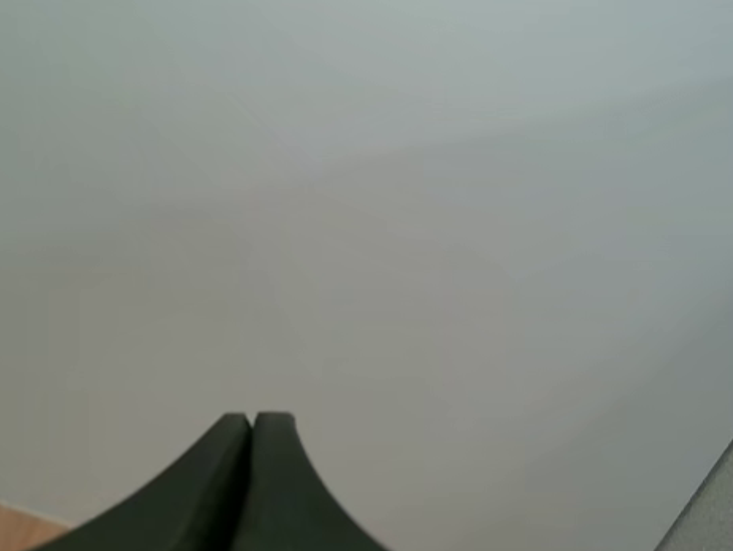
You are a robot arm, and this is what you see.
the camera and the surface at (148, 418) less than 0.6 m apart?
yes
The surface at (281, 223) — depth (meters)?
0.411
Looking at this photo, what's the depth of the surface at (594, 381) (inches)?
18.7
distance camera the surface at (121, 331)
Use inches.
16.7
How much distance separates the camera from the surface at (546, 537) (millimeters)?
518
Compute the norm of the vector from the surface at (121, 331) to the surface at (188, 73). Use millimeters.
183
